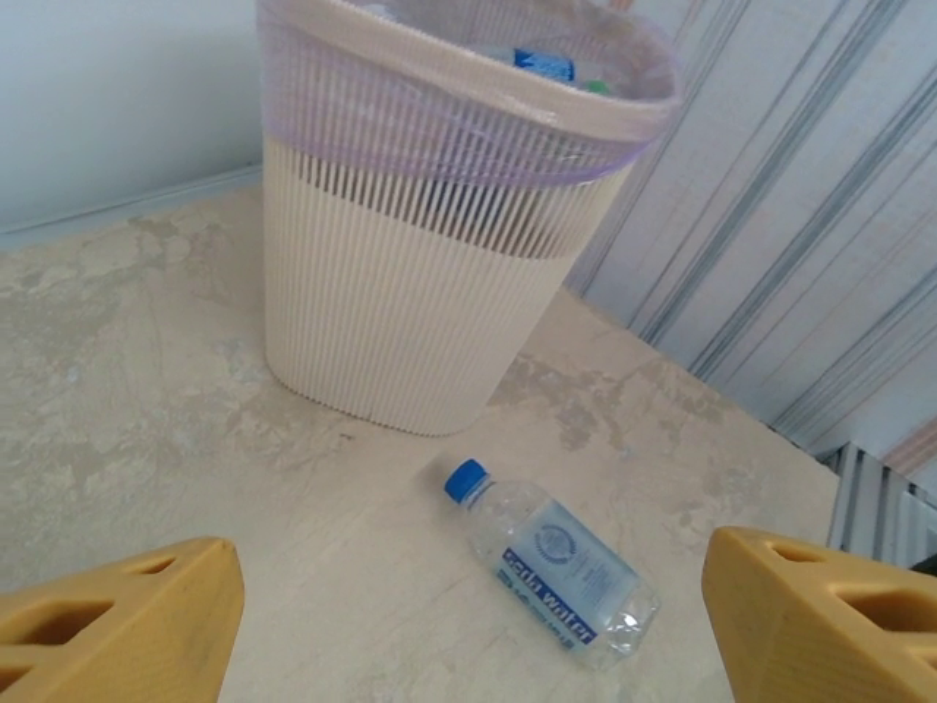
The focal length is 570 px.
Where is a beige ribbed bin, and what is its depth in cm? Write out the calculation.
Position in the image: (428, 223)
Opposite edges: (265, 217), (602, 217)
Apparent size = 602 - 265 = 337 px
Real size ≈ 21.2 cm
Depth = focal length × real size / apparent size = 570 × 21.2 / 337 = 35.9 cm
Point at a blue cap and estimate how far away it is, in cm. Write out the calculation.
Position in the image: (470, 475)
Opposite edges: (449, 495), (480, 464)
Apparent size = √((480 - 449)² + (495 - 464)²) = 44 px
Real size ≈ 3.2 cm
Depth = focal length × real size / apparent size = 570 × 3.2 / 44 = 41.5 cm
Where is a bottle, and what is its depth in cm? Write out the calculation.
Position in the image: (590, 599)
Opposite edges: (458, 468), (636, 646)
Apparent size = √((636 - 458)² + (646 - 468)²) = 252 px
Real size ≈ 16.2 cm
Depth = focal length × real size / apparent size = 570 × 16.2 / 252 = 36.6 cm
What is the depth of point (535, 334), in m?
0.62
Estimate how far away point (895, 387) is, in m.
0.60
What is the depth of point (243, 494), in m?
0.40
